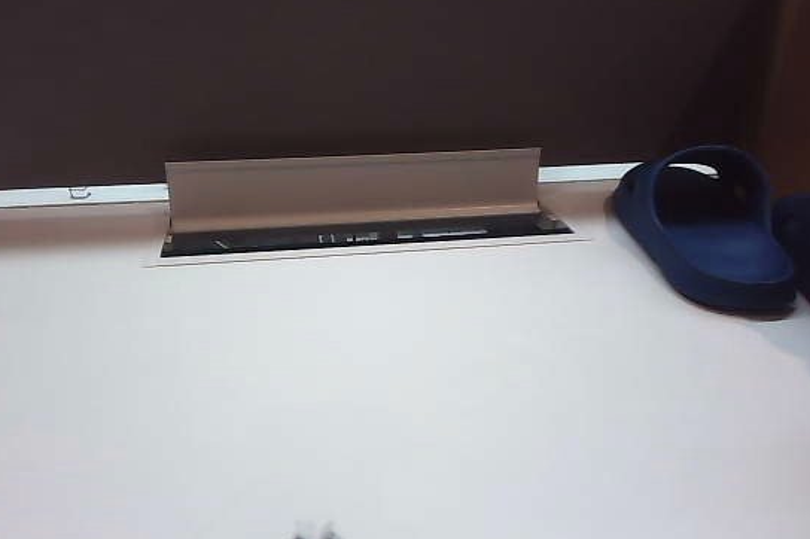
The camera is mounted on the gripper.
Question: Set the gripper width for the blue slipper located at (700, 225): how wide is it, in inches?
Answer: approx. 3.9 inches

Question: please estimate depth for the blue slipper located at (700, 225)
Measure in inches.
Answer: approx. 21.9 inches

